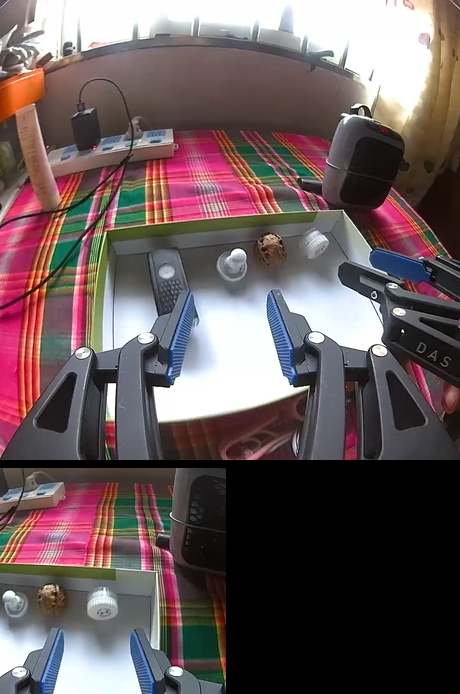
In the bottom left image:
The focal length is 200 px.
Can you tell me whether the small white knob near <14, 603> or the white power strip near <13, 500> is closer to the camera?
The small white knob.
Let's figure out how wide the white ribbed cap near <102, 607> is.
The white ribbed cap near <102, 607>: about 2.6 centimeters.
